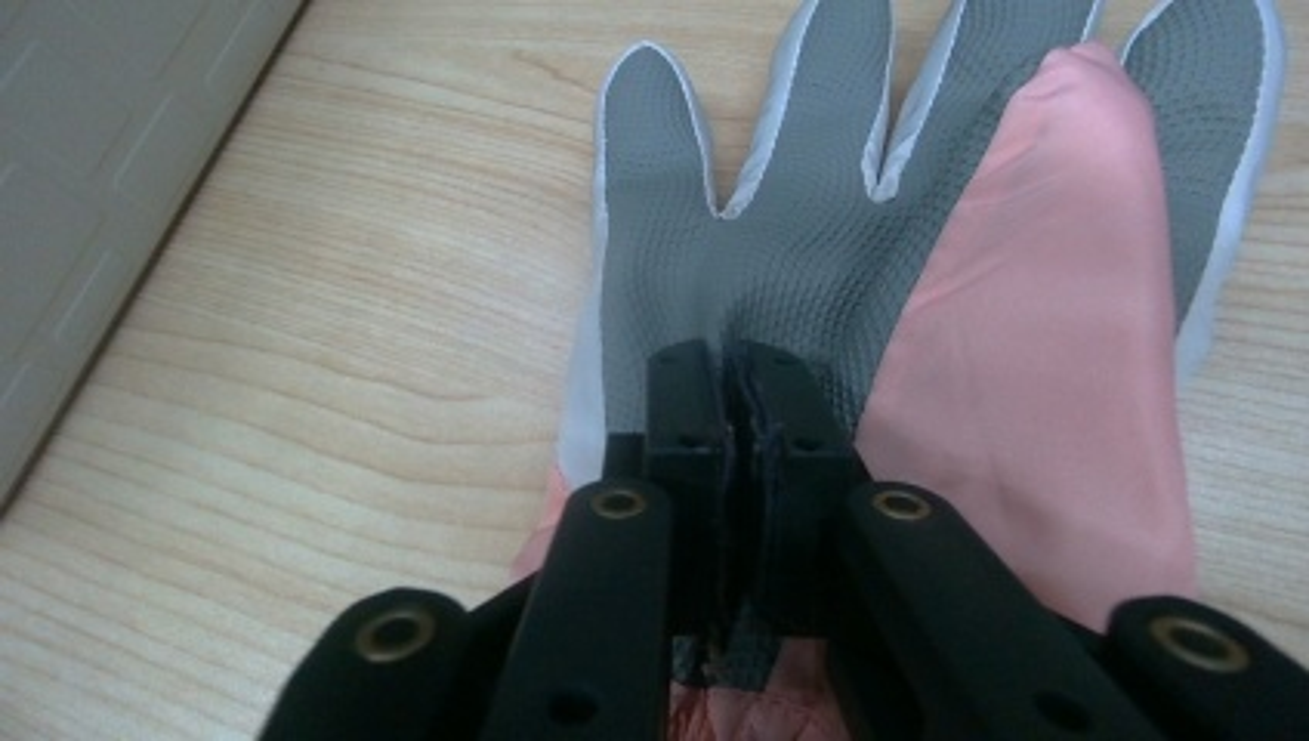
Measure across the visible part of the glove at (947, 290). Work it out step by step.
Physical span ≈ 10.4 cm
Opposite edges: (596, 256), (1210, 316)
Span in the image = √((1210 − 596)² + (316 − 256)²) = 617 px
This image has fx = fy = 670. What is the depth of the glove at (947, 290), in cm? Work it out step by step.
Distance = focal length × physical span ÷ span in the image = 670 × 10.4 ÷ 617 = 11.3 cm
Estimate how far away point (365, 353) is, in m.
0.156
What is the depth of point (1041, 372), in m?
0.101
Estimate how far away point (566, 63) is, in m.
0.179
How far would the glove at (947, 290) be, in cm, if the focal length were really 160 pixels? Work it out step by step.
Distance = focal length × physical span ÷ span in the image = 160 × 10.4 ÷ 617 = 2.7 cm
